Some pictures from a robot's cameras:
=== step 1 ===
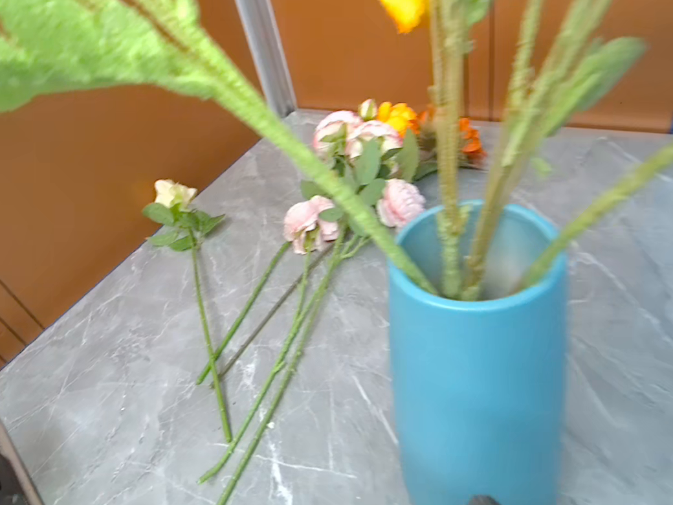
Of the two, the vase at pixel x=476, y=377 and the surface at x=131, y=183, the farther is the surface at x=131, y=183.
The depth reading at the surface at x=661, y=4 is 55.3 cm.
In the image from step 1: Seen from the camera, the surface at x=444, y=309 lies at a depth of 19.3 cm.
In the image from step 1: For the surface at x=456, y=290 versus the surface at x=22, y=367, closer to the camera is the surface at x=456, y=290.
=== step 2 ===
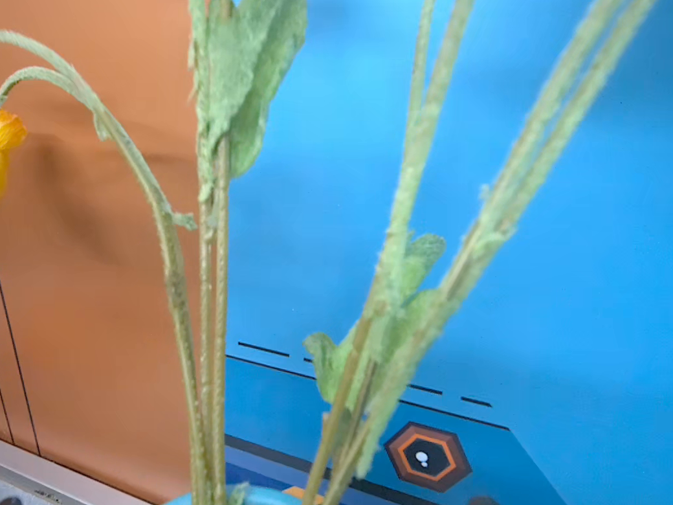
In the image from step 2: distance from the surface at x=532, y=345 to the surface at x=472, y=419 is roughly 5.3 cm
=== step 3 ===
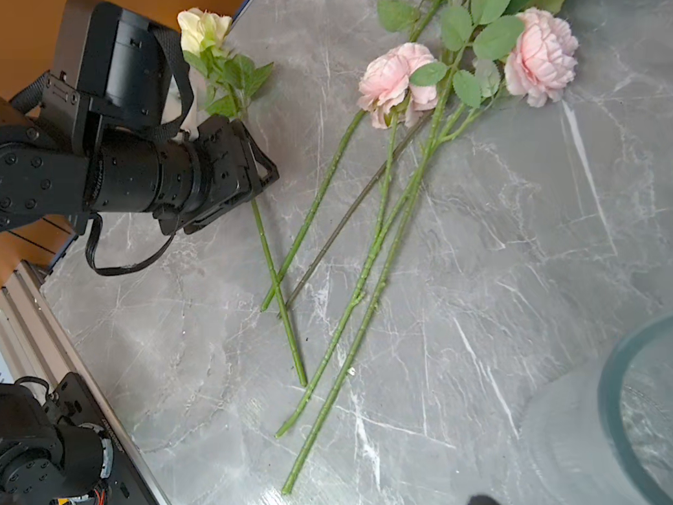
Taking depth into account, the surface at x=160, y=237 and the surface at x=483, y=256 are 34.4 cm apart.
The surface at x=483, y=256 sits 38.5 cm from the camera.
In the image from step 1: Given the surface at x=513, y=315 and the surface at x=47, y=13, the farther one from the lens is the surface at x=513, y=315.
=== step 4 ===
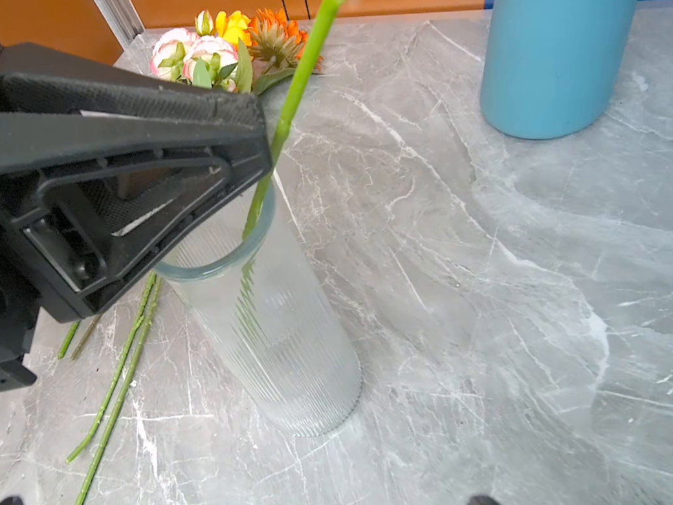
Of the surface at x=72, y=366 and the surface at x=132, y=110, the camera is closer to the surface at x=132, y=110.
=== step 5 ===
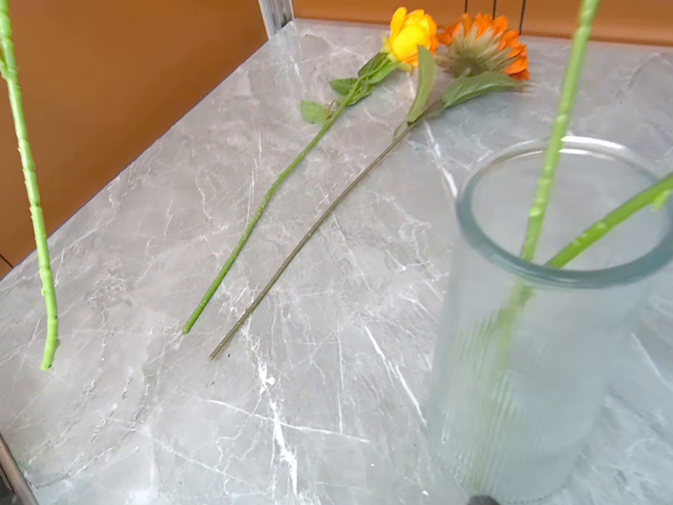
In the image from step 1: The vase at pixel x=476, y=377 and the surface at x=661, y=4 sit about 53.0 cm from each other.
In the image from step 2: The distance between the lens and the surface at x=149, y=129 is 23.9 cm.
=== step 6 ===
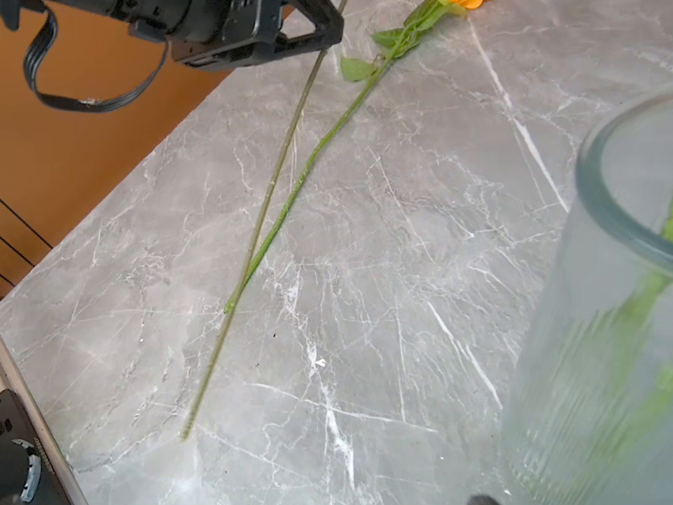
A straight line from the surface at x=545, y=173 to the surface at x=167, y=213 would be 37.8 cm long.
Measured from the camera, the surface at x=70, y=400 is 37.0 cm away.
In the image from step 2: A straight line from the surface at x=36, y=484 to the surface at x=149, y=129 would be 31.1 cm long.
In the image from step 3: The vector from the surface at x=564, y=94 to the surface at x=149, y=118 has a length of 34.2 cm.
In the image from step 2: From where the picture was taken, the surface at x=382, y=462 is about 28.2 cm away.
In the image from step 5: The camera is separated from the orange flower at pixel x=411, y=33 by 58.5 cm.
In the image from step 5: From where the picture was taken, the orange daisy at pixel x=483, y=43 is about 51.3 cm away.
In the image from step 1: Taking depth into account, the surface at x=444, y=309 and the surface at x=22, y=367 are 59.7 cm apart.
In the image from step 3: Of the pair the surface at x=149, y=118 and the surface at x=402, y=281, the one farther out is the surface at x=402, y=281.
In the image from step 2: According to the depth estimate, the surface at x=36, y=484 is 32.8 cm from the camera.
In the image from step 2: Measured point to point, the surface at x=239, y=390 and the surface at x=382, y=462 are 10.1 cm apart.
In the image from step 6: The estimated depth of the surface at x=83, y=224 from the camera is 52.7 cm.
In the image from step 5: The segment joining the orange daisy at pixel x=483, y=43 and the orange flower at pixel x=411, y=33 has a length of 10.6 cm.
